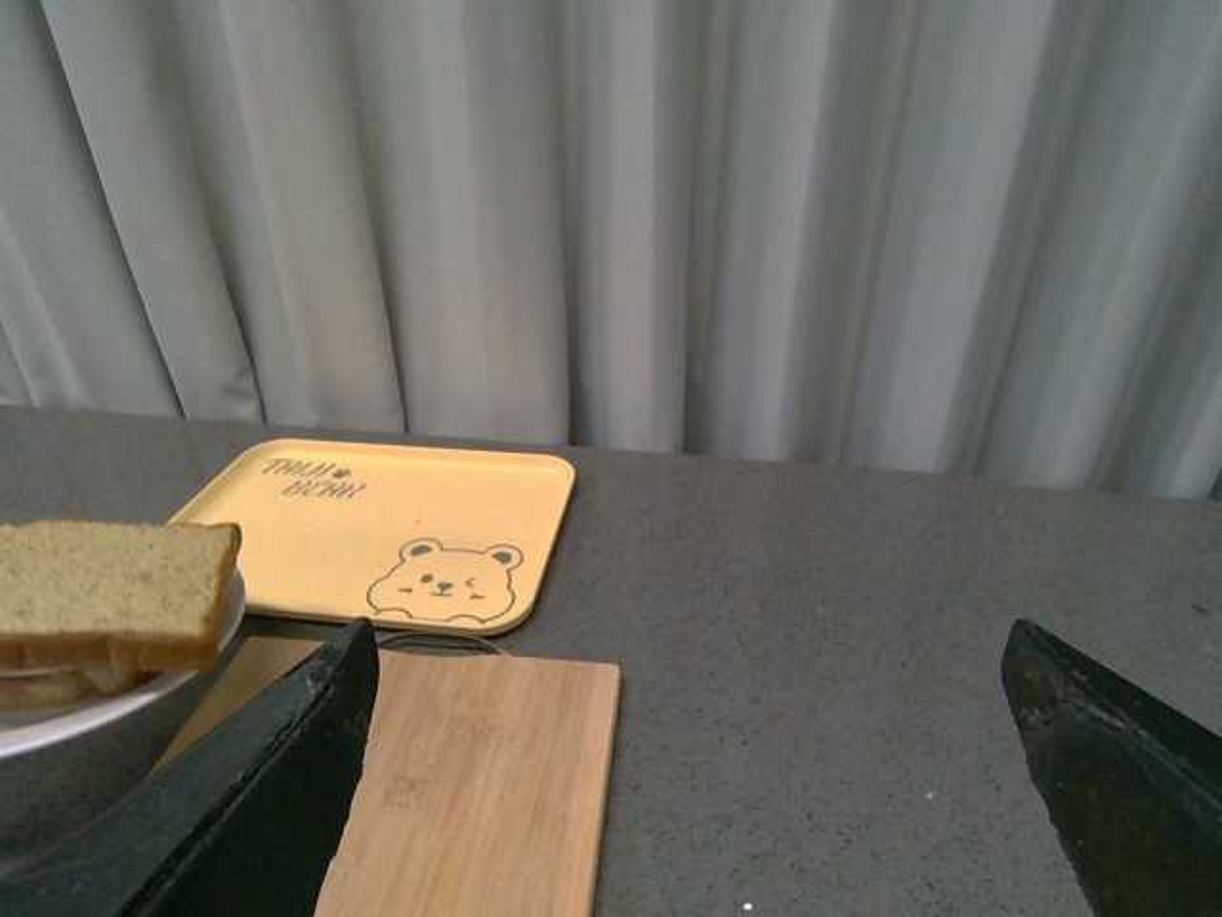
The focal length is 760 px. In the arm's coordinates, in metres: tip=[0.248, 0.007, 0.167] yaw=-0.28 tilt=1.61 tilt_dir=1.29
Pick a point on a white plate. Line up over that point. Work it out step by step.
White plate: pixel (23, 736)
Where the gripper would land: below the picture
Error right in the picture ≈ -0.270 m
Error up in the picture ≈ 0.155 m
Picture right, in the arm's axes = (cos(yaw), sin(yaw)) = (cos(-0.28), sin(-0.28)) = (0.961, -0.276)
Picture up, in the arm's axes = (-sin(yaw), cos(yaw)) = (0.276, 0.961)
Move = error right × picture right + error up × picture up = -0.270 × (0.961, -0.276) + 0.155 × (0.276, 0.961) = (-0.217, 0.223) m
Goal = tip + move = (0.248, 0.007) + (-0.217, 0.223) = (0.031, 0.230) m
Length of the move = √((-0.217)² + 0.223²) = 0.311 m
Lined up before moving (within 0.02 m)? 0.311 ≥ 0.02, so no
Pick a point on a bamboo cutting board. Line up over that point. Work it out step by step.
Bamboo cutting board: pixel (482, 793)
Where the gripper would land: below the picture
Error right in the picture ≈ -0.081 m
Error up in the picture ≈ 0.180 m
Picture right, in the arm's axes = (cos(yaw), sin(yaw)) = (cos(-0.28), sin(-0.28)) = (0.961, -0.276)
Picture up, in the arm's axes = (-sin(yaw), cos(yaw)) = (0.276, 0.961)
Move = error right × picture right + error up × picture up = -0.081 × (0.961, -0.276) + 0.180 × (0.276, 0.961) = (-0.028, 0.195) m
Goal = tip + move = (0.248, 0.007) + (-0.028, 0.195) = (0.220, 0.202) m
Length of the move = √((-0.028)² + 0.195²) = 0.197 m
Lined up before moving (within 0.02 m)? 0.197 ≥ 0.02, so no
